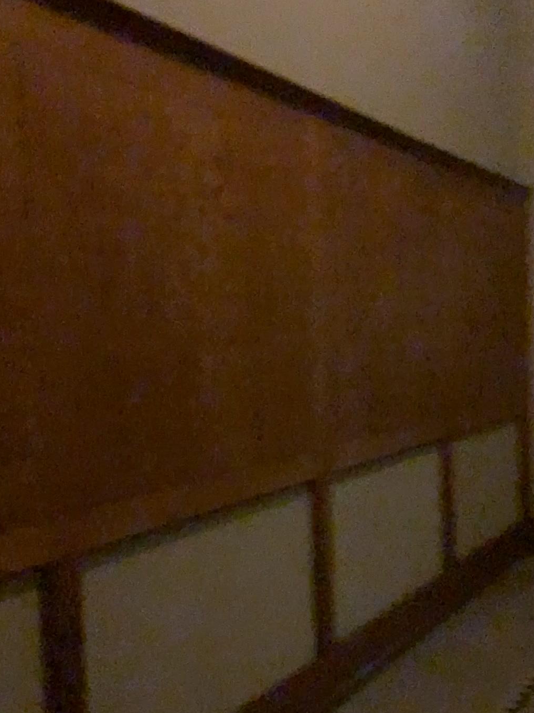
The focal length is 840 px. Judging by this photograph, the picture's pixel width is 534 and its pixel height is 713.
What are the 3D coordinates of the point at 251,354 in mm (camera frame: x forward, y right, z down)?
(2859, -53, -8)

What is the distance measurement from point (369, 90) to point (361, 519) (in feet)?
6.15

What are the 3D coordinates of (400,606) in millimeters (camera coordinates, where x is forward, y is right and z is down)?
(3962, 634, 1185)

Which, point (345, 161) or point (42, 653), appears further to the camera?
point (345, 161)

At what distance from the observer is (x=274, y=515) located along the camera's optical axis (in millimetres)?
3017

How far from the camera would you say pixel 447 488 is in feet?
14.9

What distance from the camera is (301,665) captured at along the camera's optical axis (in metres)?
3.17

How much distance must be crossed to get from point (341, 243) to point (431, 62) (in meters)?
1.52

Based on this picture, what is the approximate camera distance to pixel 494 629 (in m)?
3.83

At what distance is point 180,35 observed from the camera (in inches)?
101

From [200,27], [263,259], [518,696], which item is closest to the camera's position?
[200,27]

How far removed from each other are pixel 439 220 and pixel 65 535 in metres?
2.90

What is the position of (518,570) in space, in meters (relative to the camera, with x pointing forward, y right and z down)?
(4.82, 1.46, 1.24)

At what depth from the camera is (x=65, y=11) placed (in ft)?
6.95

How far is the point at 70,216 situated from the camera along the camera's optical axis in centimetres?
213

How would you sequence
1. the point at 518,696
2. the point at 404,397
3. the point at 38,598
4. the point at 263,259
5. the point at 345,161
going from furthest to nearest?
the point at 404,397, the point at 345,161, the point at 518,696, the point at 263,259, the point at 38,598

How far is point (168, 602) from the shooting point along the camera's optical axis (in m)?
2.50

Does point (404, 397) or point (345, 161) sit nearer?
point (345, 161)

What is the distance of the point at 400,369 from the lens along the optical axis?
3.94 metres

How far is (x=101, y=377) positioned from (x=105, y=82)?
78cm

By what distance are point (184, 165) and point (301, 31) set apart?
1.03 m

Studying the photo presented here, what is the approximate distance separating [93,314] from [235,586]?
112 cm
